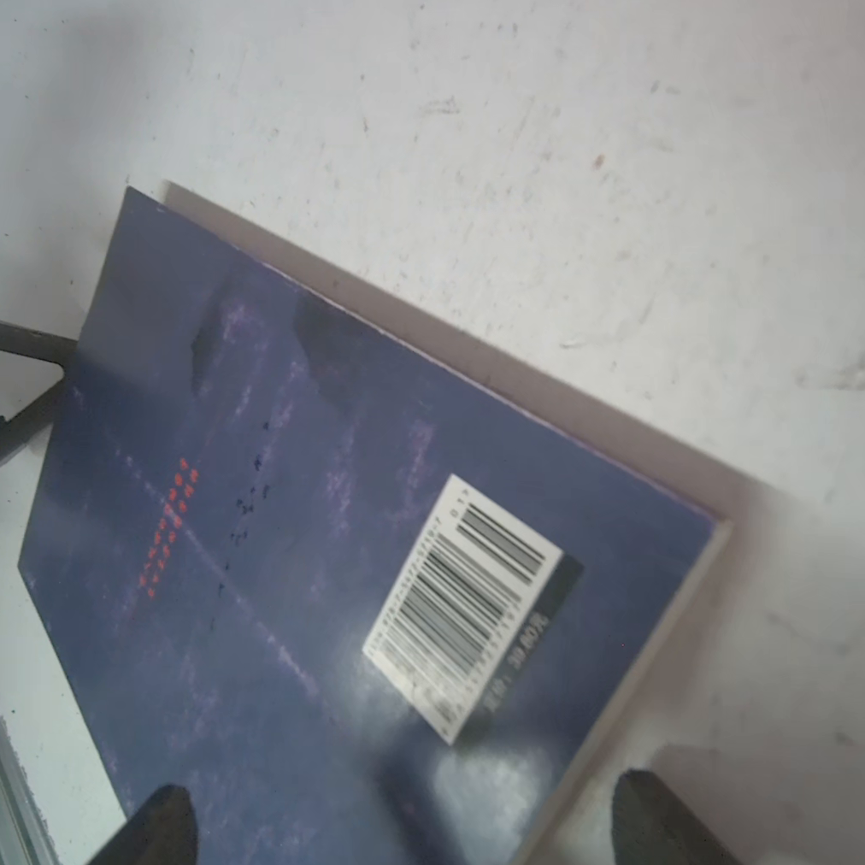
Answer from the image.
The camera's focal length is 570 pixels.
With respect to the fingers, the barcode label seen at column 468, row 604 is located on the right.
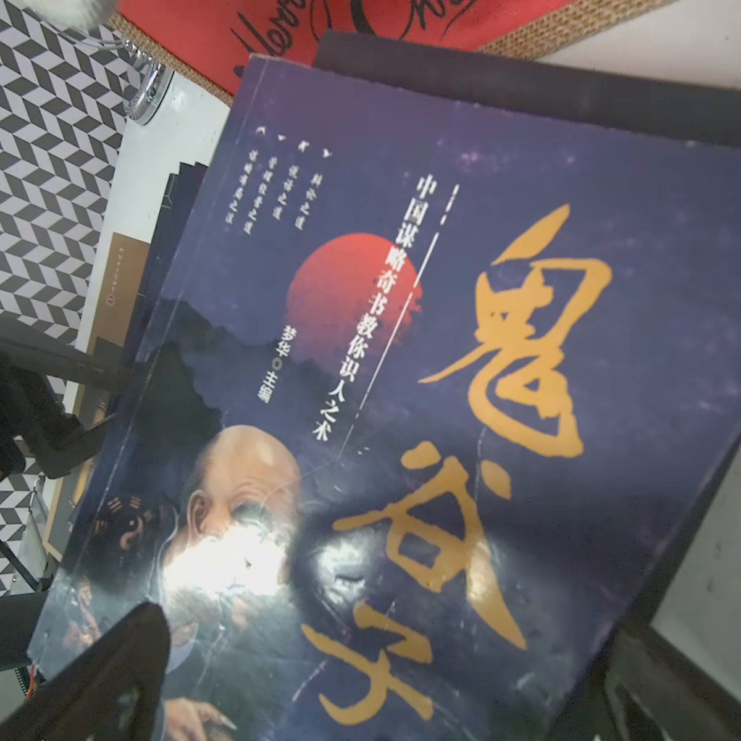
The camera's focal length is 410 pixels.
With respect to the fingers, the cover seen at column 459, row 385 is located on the right.
